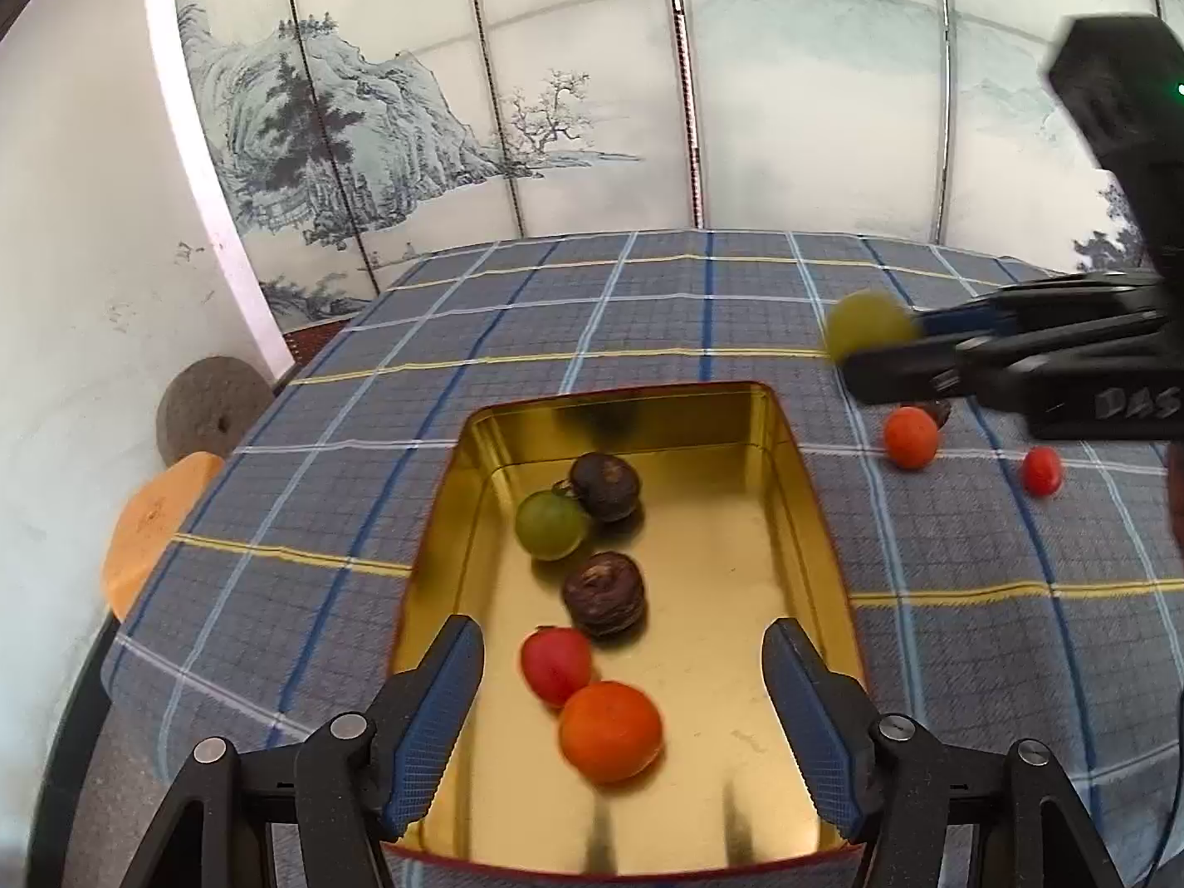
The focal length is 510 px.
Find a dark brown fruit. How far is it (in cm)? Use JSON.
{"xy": [606, 592], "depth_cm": 22.0}
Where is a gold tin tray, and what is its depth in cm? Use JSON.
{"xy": [731, 543], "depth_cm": 25.7}
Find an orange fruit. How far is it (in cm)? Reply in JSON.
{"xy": [610, 731], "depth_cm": 16.6}
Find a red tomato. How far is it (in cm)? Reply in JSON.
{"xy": [555, 655], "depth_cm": 19.5}
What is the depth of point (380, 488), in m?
0.322
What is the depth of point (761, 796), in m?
0.168
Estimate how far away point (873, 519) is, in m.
0.255
